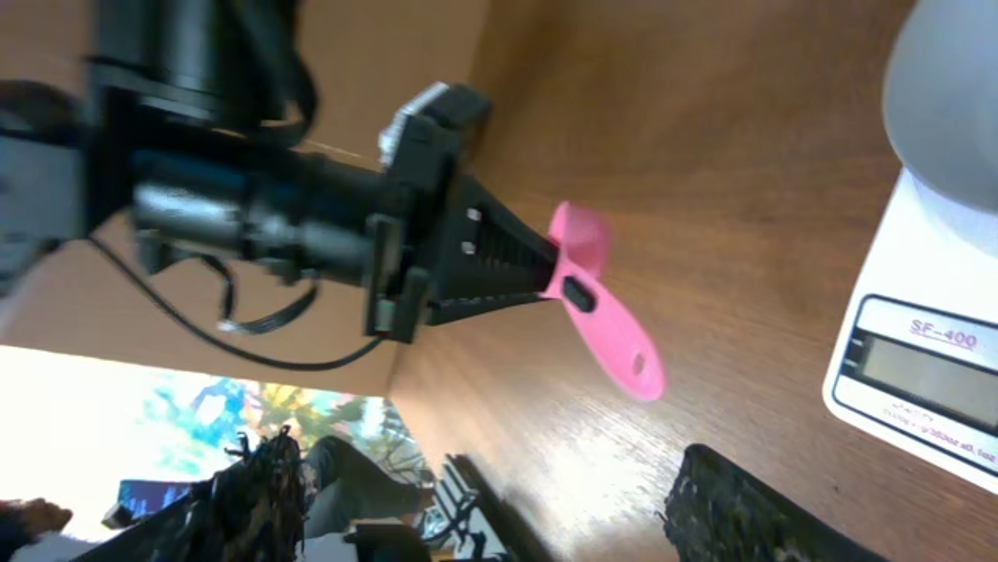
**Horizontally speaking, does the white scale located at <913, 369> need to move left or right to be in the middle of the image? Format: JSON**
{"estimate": "left"}

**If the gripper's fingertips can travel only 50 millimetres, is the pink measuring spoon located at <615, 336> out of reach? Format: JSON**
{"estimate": true}

